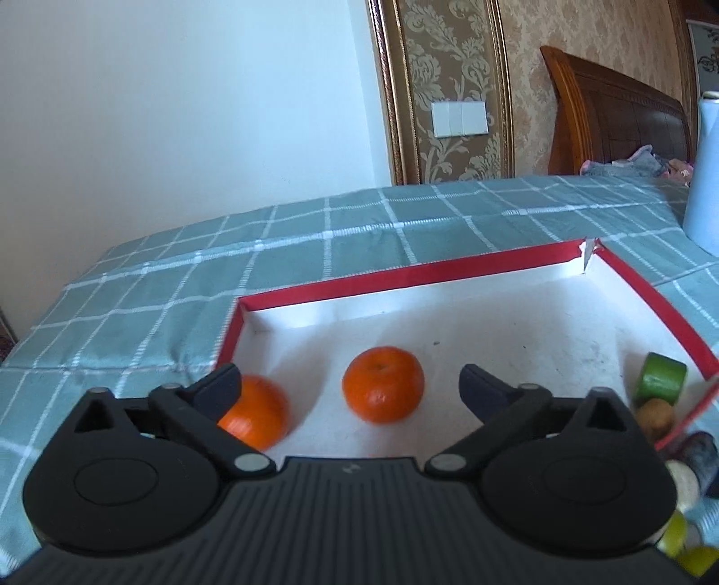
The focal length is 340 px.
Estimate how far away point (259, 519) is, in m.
0.044
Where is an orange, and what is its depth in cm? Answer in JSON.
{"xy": [383, 382], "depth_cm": 16.4}
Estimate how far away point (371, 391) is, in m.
0.162
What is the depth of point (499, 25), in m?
0.656
